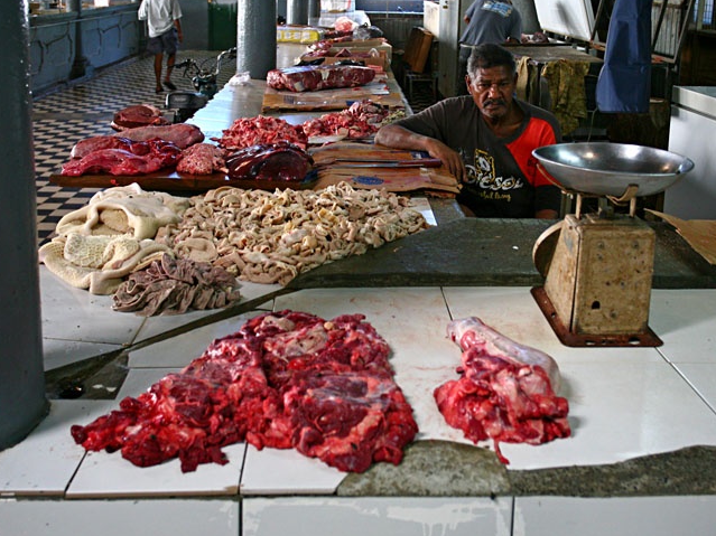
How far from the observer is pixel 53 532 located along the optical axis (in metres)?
1.81

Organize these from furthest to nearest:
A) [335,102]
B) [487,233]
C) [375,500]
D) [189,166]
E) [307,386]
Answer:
1. [335,102]
2. [189,166]
3. [487,233]
4. [307,386]
5. [375,500]

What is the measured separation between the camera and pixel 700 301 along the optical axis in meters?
2.79

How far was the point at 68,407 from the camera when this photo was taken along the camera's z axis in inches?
83.1

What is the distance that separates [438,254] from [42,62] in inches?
440

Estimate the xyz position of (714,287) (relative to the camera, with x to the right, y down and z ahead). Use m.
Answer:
(1.26, 0.07, 2.91)

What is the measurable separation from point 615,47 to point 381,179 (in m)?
2.48

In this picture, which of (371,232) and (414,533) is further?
(371,232)

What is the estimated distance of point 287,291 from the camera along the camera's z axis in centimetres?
286

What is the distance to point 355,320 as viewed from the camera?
2.51 metres

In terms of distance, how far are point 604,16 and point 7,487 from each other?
32.7ft

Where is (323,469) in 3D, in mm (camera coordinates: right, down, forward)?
(-74, 435, 1832)

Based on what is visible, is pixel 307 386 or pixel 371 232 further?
pixel 371 232

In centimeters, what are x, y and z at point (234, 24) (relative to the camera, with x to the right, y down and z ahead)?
(-282, -563, 1978)

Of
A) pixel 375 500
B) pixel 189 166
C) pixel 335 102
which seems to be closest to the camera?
pixel 375 500

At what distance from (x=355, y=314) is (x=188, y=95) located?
484 centimetres

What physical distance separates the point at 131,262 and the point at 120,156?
1.39 metres

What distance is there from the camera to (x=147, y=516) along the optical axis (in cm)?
178

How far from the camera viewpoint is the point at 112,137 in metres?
4.57

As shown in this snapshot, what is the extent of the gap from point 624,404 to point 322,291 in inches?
45.2

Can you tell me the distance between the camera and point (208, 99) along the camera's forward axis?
7.34 metres

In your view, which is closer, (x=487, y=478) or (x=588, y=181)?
(x=487, y=478)

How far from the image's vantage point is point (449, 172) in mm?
4247
